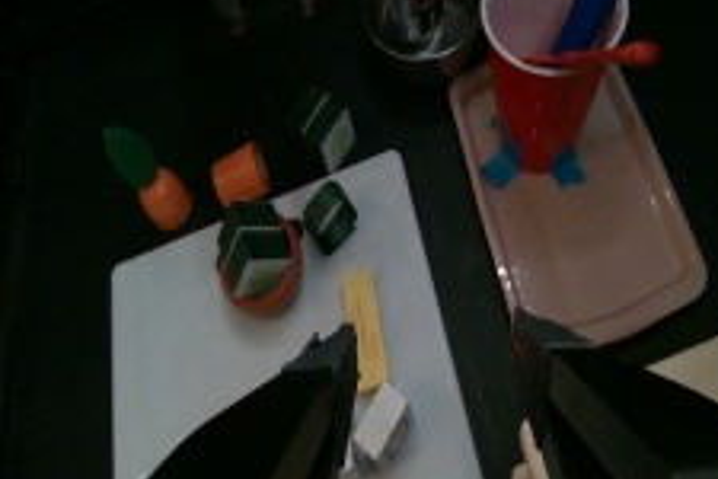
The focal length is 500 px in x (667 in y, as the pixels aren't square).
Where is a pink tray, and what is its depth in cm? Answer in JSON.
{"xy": [614, 253], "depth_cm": 39.0}
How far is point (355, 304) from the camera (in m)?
0.38
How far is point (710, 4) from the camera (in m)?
0.47
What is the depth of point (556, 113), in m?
0.35
